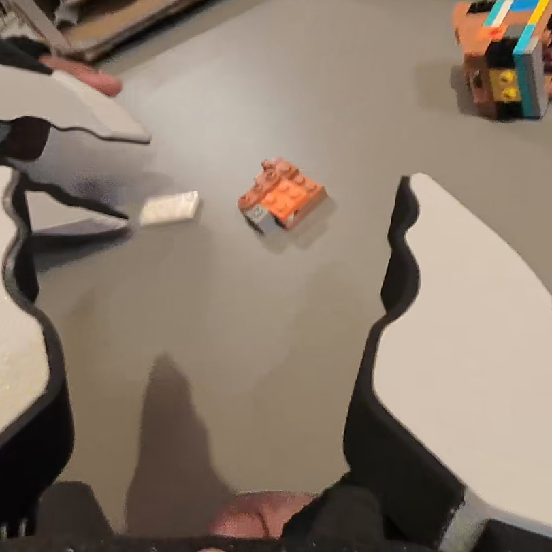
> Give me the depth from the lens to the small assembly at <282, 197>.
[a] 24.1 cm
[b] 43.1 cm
[a] 24.1 cm
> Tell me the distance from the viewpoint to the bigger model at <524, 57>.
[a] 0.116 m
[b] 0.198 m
[b] 0.198 m
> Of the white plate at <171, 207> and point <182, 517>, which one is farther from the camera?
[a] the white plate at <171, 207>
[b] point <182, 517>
[a] the white plate at <171, 207>
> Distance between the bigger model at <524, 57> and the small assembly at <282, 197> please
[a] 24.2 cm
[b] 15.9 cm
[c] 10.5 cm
[c] 10.5 cm
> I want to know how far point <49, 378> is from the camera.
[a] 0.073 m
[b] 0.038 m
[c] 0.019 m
[a] 0.073 m
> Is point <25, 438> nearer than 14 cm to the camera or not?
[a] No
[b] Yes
[b] Yes
